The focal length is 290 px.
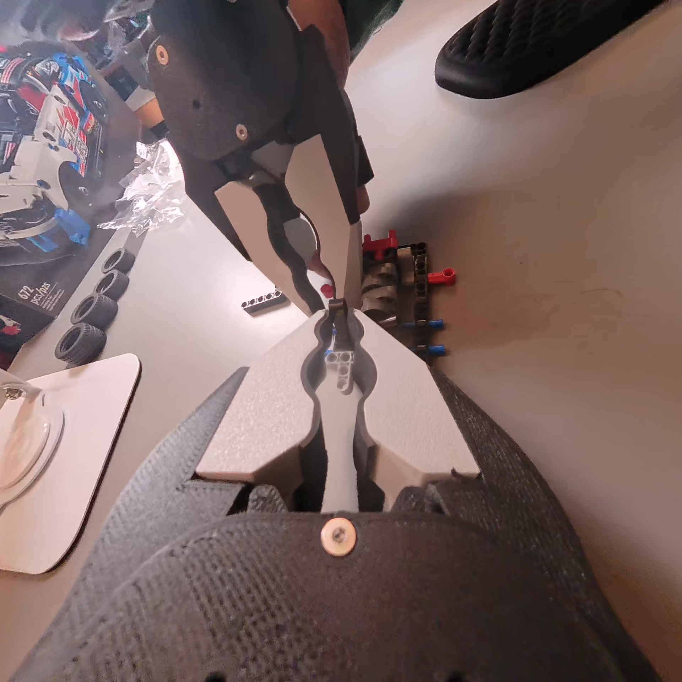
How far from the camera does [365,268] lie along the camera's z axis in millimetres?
176

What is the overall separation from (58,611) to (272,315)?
231mm

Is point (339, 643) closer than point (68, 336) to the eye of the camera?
Yes

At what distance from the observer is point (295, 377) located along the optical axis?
0.301 ft

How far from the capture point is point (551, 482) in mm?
116

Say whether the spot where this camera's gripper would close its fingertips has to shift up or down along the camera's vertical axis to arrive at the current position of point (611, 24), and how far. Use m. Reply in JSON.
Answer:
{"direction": "up", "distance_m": 0.219}

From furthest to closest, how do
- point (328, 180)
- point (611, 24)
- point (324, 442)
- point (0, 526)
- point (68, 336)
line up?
point (68, 336) > point (0, 526) > point (611, 24) > point (324, 442) > point (328, 180)

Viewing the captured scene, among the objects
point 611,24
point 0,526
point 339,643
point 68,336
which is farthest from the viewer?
point 68,336

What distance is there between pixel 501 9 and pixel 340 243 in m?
0.313

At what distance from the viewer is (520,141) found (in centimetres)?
20.8

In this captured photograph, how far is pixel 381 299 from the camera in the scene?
0.158m

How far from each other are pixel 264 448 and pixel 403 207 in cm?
21.4

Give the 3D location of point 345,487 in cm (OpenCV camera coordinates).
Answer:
(0.2, 7.5, 14.7)

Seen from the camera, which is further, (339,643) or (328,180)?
(328,180)

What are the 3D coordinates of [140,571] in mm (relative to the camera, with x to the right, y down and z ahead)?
(-33, 38, 47)

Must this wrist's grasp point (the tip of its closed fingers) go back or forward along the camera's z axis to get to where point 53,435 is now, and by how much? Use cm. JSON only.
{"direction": "forward", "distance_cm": 10.3}

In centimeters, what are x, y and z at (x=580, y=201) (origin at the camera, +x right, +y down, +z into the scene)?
(14.0, -8.2, 16.8)

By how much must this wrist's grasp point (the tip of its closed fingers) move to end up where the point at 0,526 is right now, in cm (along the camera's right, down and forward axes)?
(-27.7, 16.5, 8.0)

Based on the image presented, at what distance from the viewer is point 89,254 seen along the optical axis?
1.439 feet

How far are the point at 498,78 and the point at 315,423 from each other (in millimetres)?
310

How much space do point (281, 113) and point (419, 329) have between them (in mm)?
122

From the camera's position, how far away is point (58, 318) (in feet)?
1.303

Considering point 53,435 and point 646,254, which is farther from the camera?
point 53,435

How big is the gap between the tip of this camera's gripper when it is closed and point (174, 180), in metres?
0.435

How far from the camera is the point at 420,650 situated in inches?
1.52

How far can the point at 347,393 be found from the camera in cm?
16.0

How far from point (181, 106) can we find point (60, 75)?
0.514 meters
